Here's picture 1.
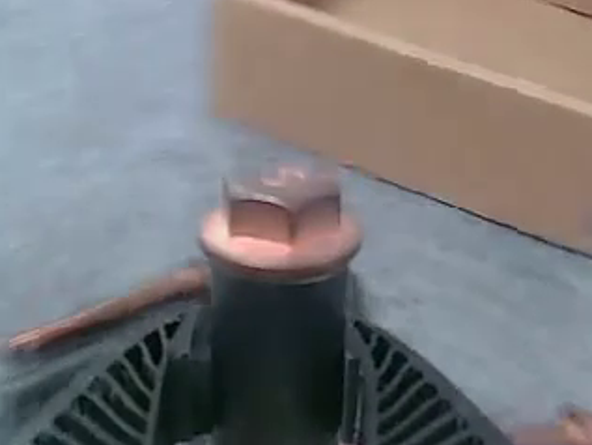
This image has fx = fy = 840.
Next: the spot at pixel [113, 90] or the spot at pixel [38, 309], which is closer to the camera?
the spot at pixel [38, 309]

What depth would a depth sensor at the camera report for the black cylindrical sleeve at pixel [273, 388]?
12.0 centimeters

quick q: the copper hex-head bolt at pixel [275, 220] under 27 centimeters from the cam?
yes

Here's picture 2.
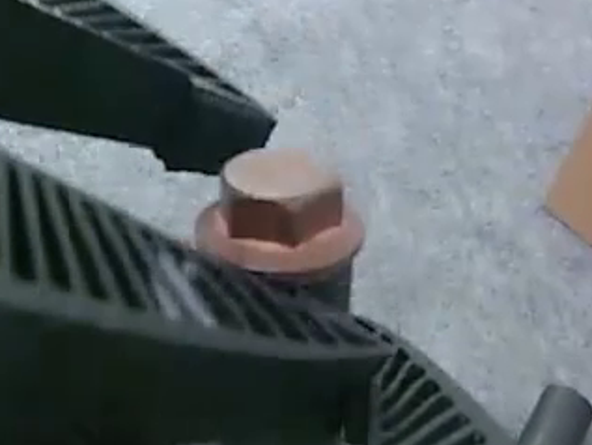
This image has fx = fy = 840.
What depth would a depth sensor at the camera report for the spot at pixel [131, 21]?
12.5 centimeters

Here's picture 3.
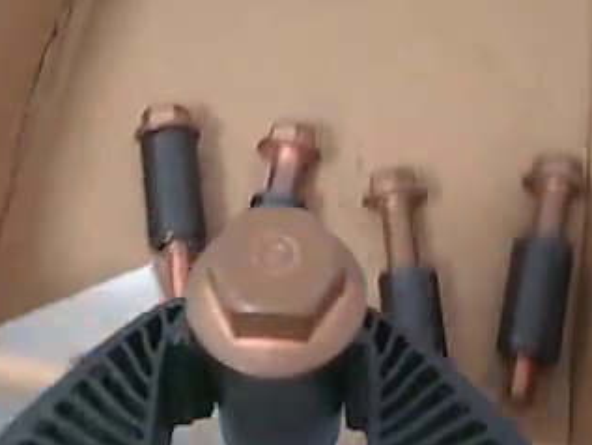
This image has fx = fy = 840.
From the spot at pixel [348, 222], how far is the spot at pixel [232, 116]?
5.6 centimeters

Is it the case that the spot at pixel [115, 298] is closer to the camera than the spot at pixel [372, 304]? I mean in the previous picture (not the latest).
yes

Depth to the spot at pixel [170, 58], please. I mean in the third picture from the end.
41.0 centimeters

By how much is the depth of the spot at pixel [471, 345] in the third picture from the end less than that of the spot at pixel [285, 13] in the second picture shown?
10.3 centimeters

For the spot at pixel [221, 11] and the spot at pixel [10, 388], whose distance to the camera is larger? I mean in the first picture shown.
the spot at pixel [221, 11]

